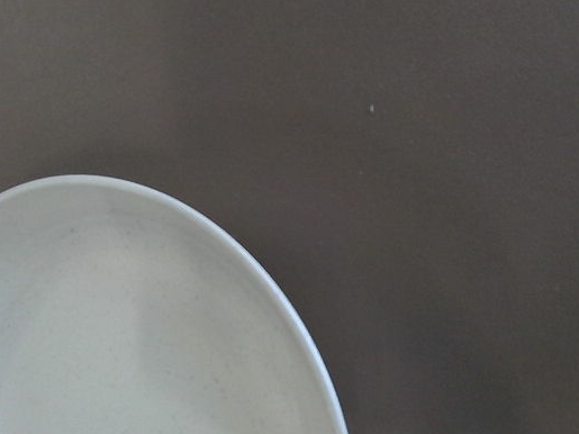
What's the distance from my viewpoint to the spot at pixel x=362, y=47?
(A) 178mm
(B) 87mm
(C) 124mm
A
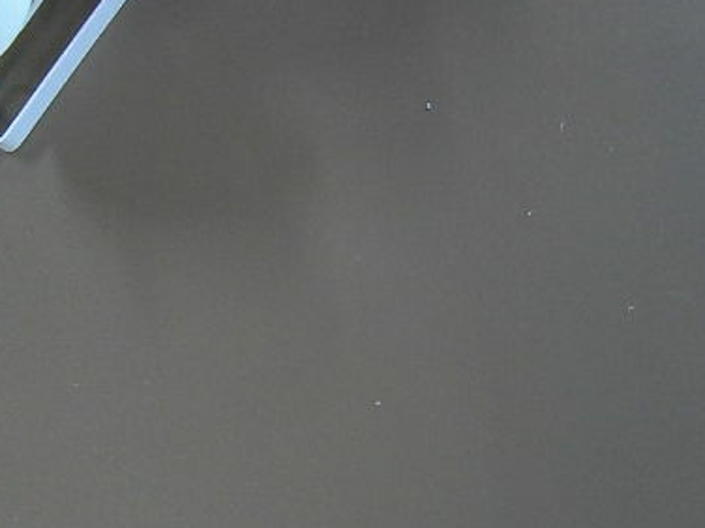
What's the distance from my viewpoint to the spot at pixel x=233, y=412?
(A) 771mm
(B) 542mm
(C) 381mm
C
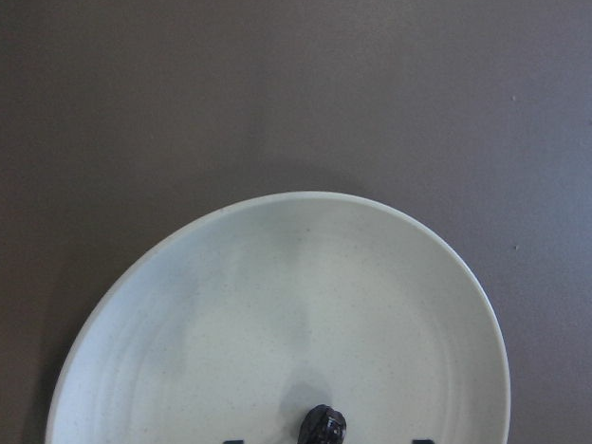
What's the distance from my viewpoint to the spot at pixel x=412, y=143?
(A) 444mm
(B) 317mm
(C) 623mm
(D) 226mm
D
